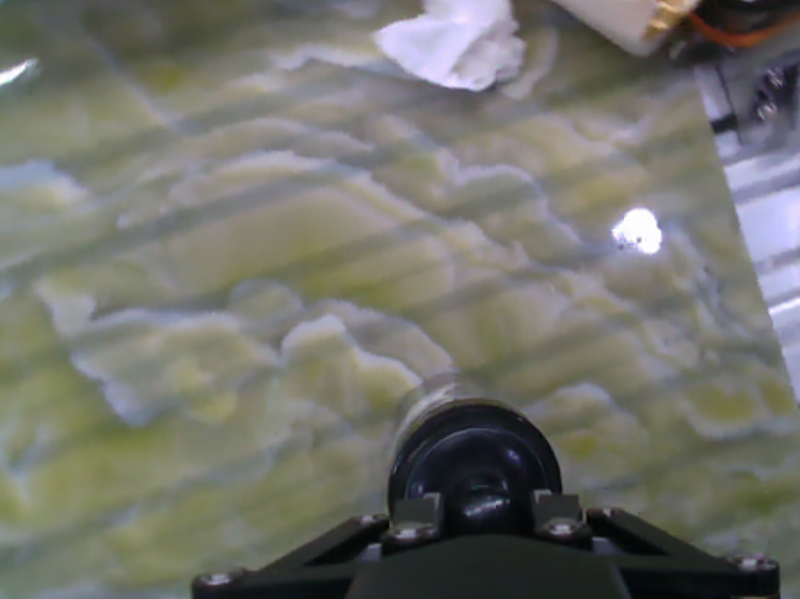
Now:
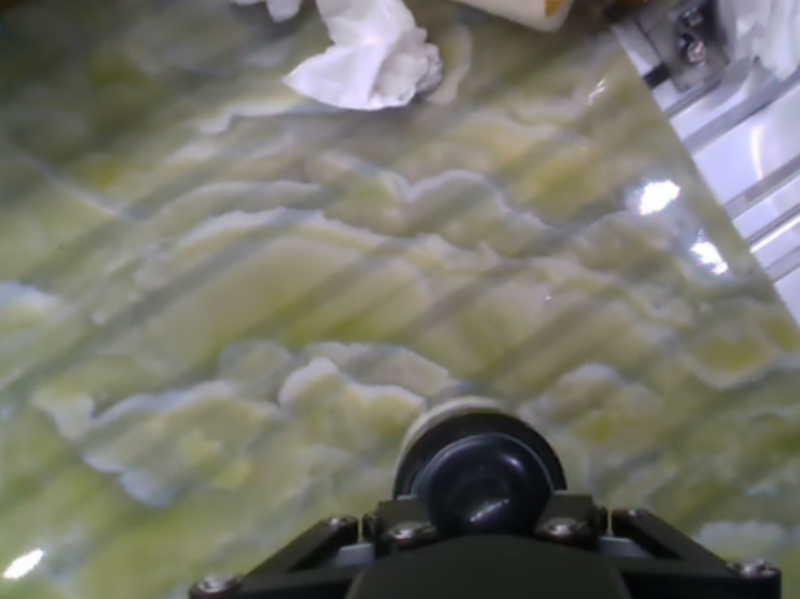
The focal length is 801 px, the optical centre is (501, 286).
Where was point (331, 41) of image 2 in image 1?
[423, 10]
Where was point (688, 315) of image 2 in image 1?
[694, 359]
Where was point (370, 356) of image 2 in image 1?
[380, 325]
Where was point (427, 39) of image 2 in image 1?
[517, 33]
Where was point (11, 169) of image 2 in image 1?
[76, 51]
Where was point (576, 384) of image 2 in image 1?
[571, 400]
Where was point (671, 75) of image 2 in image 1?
[737, 127]
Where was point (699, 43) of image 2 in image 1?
[771, 104]
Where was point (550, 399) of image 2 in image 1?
[543, 407]
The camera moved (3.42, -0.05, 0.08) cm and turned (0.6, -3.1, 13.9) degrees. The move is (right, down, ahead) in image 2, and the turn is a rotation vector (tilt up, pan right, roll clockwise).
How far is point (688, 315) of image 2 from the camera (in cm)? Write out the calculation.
Match in image 1: (694, 359)
Lens distortion: small
Without the rotation = (694, 359) rotated by (-0.6, 3.1, -13.9) degrees = (753, 314)
Shift in x = 753 - 688 = 65 px
Pixels from centre = 753 - 501 = 252 px
Depth = (focal length * move right - pixels from centre * move ahead) / shift = (801 * 3.42 - 252 * 0.08) / 65 = (2739.42 - 20.16) / 65 = 2719.26 / 65 = 41.8 cm
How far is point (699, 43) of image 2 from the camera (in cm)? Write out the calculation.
Match in image 1: (771, 104)
Lens distortion: small
Without the rotation = (771, 104) rotated by (-0.6, 3.1, -13.9) degrees = (767, 44)
Shift in x = 767 - 699 = 68 px
Pixels from centre = 767 - 501 = 266 px
Depth = (focal length * move right - pixels from centre * move ahead) / shift = (801 * 3.42 - 266 * 0.08) / 68 = (2739.42 - 21.28) / 68 = 2718.14 / 68 = 40.0 cm
